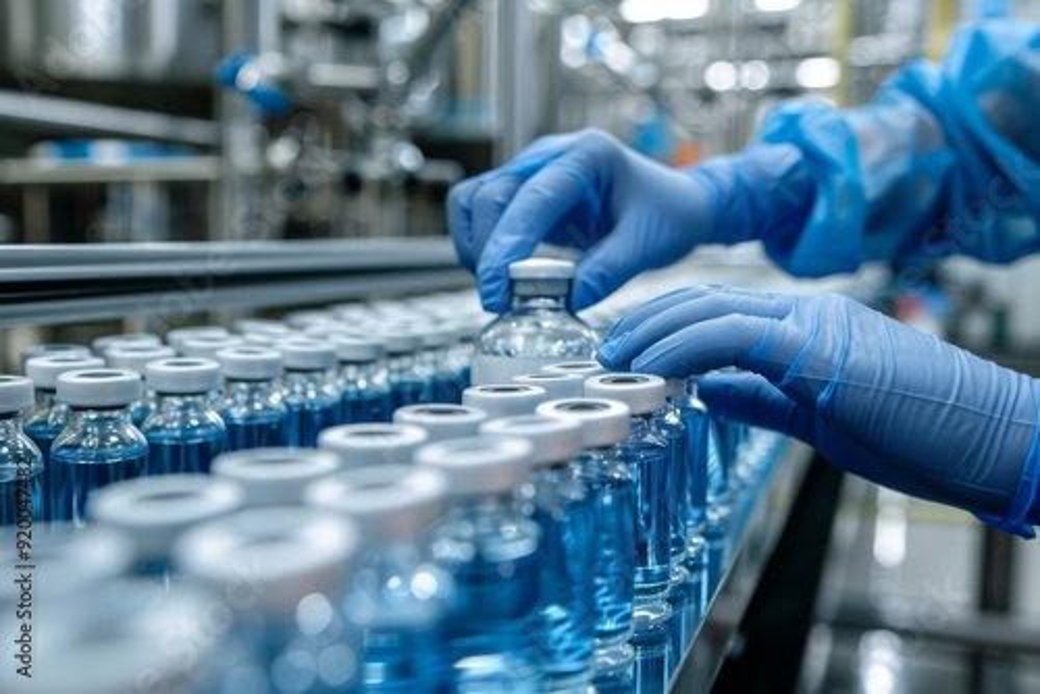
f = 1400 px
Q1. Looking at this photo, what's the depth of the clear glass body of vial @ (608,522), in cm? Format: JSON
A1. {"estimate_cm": 40.0}

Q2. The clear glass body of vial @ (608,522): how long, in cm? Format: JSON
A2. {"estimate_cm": 8.0}

